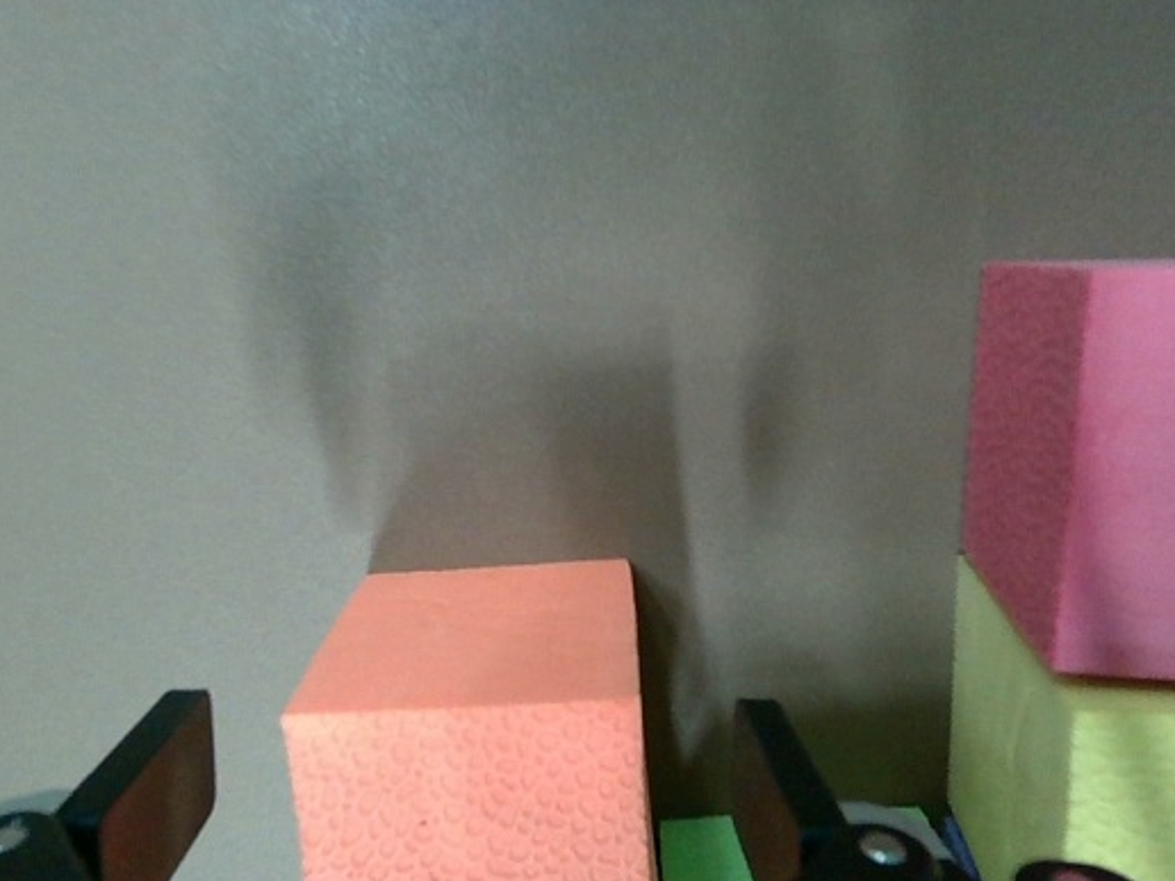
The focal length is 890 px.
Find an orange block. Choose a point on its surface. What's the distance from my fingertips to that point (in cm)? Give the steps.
Where the fingertips would meet: pixel (475, 744), depth ≈ 16.4 cm
Orange block: pixel (479, 754), depth ≈ 13.9 cm
Ahead = object depth - fingertip depth = 13.9 - 16.4 = -2.5 cm
Right of the fingertips ≈ 0.2 cm
Down from the fingertips ≈ -0.8 cm
Straight-line distance = √(ahead² + right² + down²) = √((-2.5)² + 0.2² + (-0.8)²) = 2.6 cm
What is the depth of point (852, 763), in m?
0.20
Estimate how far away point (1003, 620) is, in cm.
15.9
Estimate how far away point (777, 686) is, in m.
0.20
